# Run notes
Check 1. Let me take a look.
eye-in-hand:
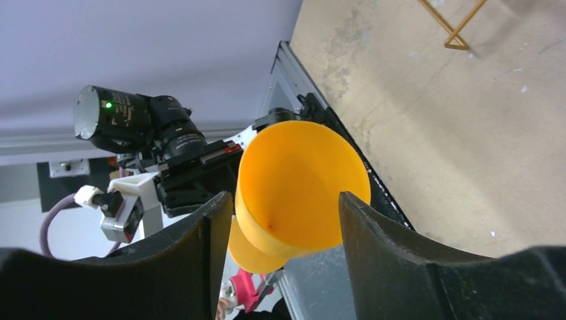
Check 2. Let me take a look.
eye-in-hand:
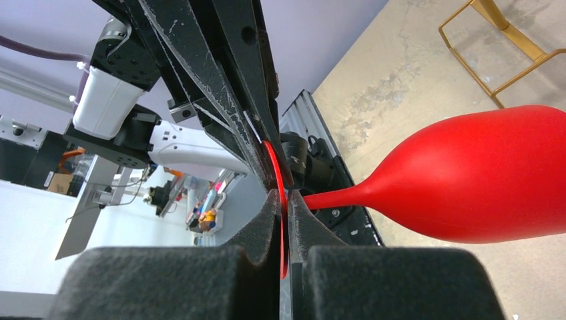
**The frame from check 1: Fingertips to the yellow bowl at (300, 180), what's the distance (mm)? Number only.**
35

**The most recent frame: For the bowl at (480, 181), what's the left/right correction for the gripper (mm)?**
89 to the right

